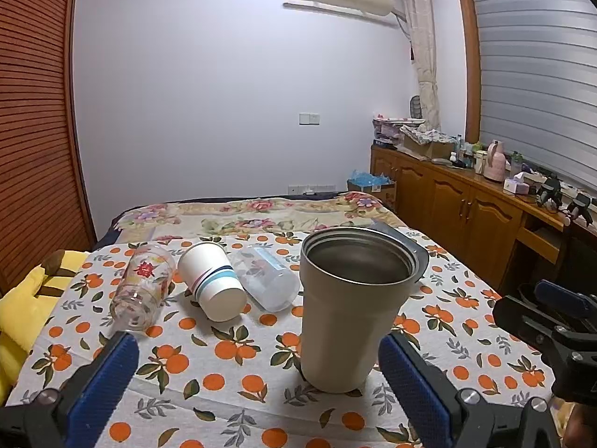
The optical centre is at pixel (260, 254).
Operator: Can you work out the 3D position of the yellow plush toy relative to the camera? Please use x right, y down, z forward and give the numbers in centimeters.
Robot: (-46.1, 11.9, 40.5)
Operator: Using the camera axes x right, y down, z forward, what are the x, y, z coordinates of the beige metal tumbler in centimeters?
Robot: (7.4, 1.0, 24.0)
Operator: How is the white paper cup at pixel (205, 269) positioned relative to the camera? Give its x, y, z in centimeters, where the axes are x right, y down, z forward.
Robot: (-6.2, 2.0, 33.0)
